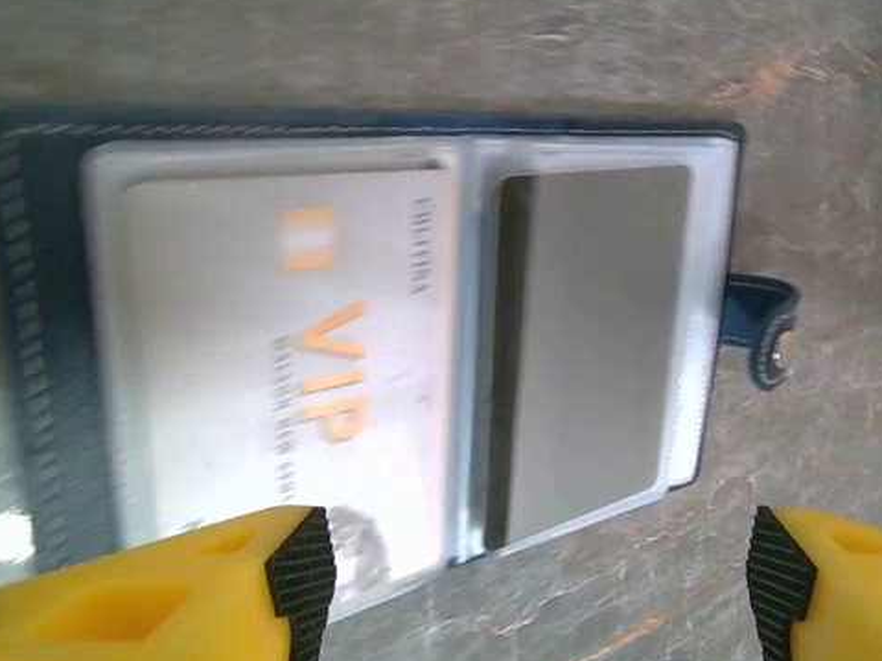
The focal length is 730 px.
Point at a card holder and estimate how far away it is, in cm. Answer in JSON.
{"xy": [442, 326], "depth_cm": 14.1}
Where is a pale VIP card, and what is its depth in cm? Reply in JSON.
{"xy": [284, 302], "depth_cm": 12.1}
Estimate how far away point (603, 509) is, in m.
0.18
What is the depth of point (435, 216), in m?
0.14
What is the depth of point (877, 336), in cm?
26.4
